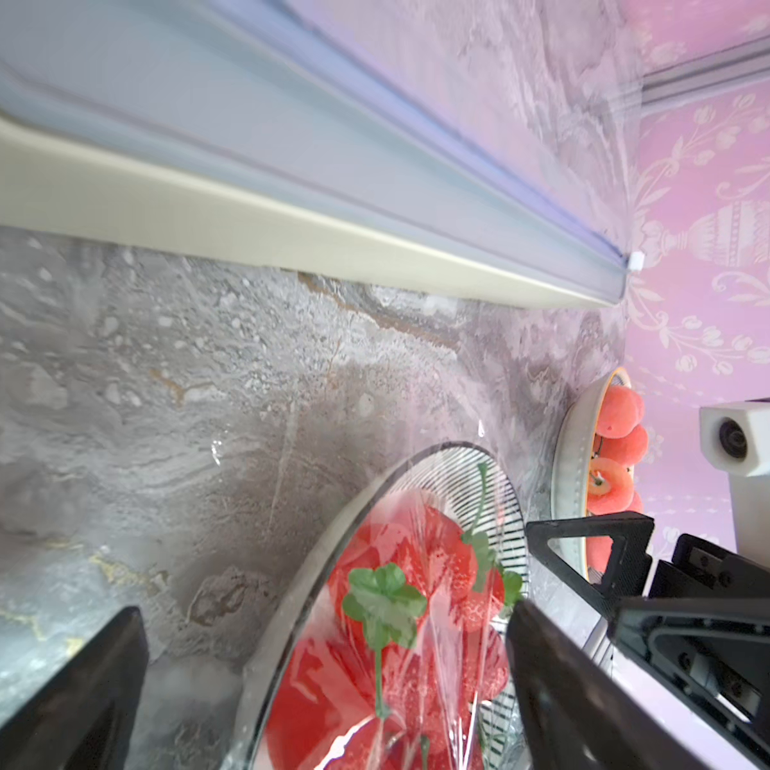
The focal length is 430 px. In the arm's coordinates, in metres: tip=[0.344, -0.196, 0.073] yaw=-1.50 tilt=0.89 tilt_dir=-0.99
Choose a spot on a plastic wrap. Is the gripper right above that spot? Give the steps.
Plastic wrap: at (391, 685)
Where the gripper would land: (189, 538)
Gap right in the image ≈ 0.049 m
Gap up in the image ≈ -0.051 m
Image right, in the arm's axes = (cos(yaw), sin(yaw)) = (cos(-1.50), sin(-1.50)) = (0.071, -0.997)
Image up, in the arm's axes = (-sin(yaw), cos(yaw)) = (0.997, 0.071)
Move = gap right * image right + gap up * image up = 0.049 * (0.071, -0.997) + (-0.051) * (0.997, 0.071) = (-0.047, -0.052) m
Goal = tip + move = (0.344, -0.196) + (-0.047, -0.052) = (0.297, -0.248) m
Distance to move = sqrt((-0.047)^2 + (-0.052)^2) = 0.070 m
Lined up (within 0.02 m)? 0.070 >= 0.02, so no
